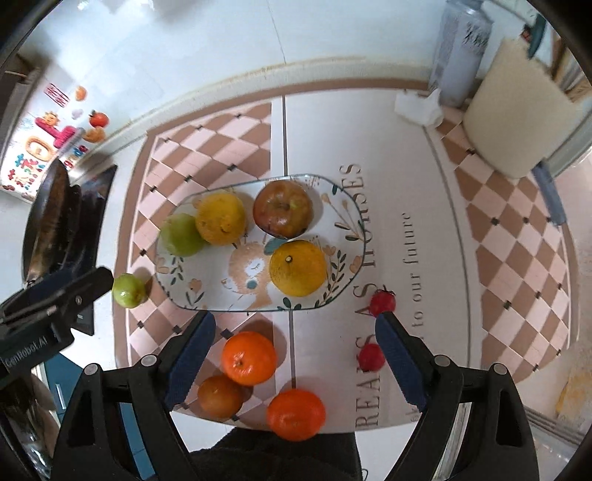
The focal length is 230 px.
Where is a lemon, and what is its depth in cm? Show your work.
Pixel: (296, 264)
Opposite edges: (269, 269), (326, 267)
Size in pixels = sqrt((326 - 269)^2 + (269 - 267)^2) = 57 px
True size ≈ 5.5 cm
Depth = focal length * true size / size in pixels = 230 * 5.5 / 57 = 22.2 cm
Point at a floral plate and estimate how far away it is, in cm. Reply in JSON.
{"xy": [226, 278], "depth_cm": 27.8}
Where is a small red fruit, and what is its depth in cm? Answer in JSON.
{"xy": [370, 358], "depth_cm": 21.4}
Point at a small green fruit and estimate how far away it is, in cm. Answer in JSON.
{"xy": [128, 289], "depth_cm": 26.6}
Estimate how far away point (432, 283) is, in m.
0.238
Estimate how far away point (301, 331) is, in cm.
25.5
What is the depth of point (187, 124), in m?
0.380
